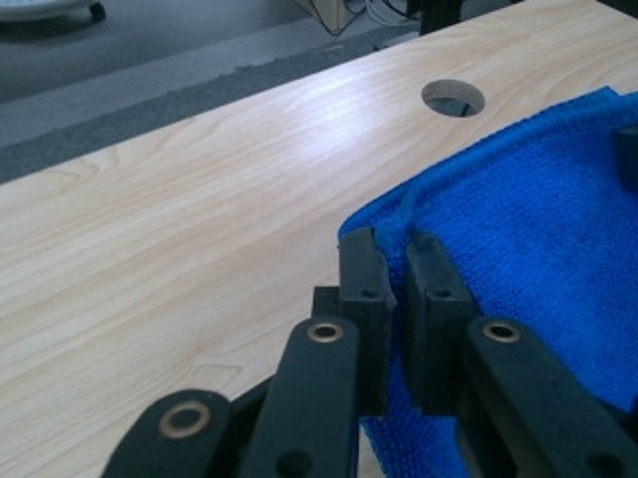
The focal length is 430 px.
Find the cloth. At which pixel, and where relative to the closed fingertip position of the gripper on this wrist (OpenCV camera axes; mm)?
(565, 259), offset (58, 0, 15)

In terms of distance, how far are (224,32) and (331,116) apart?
138.4 centimetres

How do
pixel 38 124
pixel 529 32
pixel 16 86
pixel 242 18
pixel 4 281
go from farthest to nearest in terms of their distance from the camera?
1. pixel 242 18
2. pixel 16 86
3. pixel 38 124
4. pixel 529 32
5. pixel 4 281

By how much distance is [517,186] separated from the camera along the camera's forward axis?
0.120 meters

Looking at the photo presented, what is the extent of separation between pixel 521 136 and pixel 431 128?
19.6 centimetres

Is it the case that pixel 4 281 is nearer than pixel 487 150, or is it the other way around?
pixel 487 150

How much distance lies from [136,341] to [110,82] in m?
1.342

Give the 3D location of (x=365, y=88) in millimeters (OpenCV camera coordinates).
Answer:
(37, -118, 337)

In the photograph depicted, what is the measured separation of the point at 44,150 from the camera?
3.773 feet

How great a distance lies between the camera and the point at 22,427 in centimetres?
19.0

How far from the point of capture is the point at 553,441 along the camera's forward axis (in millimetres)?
47

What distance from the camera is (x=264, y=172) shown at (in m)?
0.282

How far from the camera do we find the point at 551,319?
12.2 cm

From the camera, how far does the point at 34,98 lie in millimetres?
1281

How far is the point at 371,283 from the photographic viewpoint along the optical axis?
8.0cm

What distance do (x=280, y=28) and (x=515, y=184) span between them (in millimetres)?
1597

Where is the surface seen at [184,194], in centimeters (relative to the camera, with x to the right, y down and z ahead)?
(-8.3, -2.8, 27.1)

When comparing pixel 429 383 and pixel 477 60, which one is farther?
pixel 477 60
